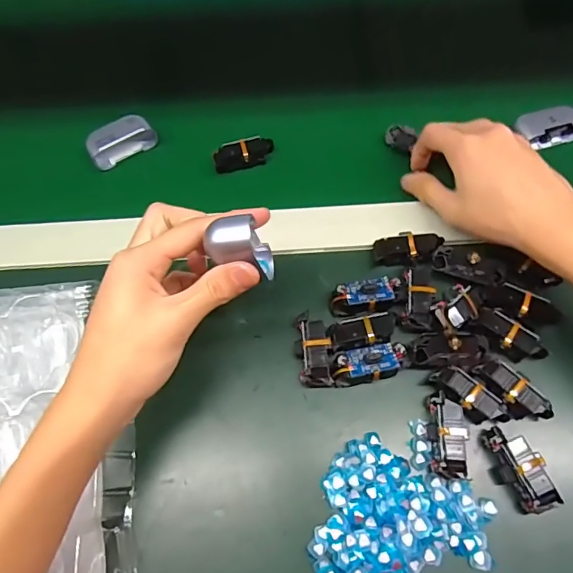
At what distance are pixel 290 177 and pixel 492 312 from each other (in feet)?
2.081

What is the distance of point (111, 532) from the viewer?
28.7 cm

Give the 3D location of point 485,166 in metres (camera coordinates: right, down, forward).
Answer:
(0.140, -0.085, 0.323)

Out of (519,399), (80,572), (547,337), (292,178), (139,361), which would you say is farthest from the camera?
(292,178)

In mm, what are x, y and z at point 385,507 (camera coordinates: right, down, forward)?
(62, 138, 286)

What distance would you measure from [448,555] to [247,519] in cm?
12.7

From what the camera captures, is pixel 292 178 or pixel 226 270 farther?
pixel 292 178

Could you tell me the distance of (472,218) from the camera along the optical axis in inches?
13.08

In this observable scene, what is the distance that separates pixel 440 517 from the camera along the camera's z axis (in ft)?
0.938

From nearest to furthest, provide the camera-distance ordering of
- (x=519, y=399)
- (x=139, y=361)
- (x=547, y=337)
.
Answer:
(x=139, y=361), (x=519, y=399), (x=547, y=337)

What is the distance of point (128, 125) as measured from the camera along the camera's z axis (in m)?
0.409

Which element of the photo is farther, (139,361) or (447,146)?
(447,146)

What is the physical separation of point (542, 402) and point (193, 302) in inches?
9.33

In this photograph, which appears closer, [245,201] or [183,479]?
[183,479]

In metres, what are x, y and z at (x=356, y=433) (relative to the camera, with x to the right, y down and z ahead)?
(0.049, 0.102, 0.316)

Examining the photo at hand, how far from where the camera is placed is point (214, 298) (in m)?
0.259

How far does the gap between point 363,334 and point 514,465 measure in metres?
0.125

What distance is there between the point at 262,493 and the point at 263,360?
0.293 ft

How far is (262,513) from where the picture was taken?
11.70 inches

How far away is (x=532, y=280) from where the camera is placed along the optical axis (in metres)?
0.361

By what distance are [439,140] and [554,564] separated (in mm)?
298

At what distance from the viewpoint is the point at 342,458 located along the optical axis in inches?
11.92

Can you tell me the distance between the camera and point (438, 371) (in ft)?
1.037
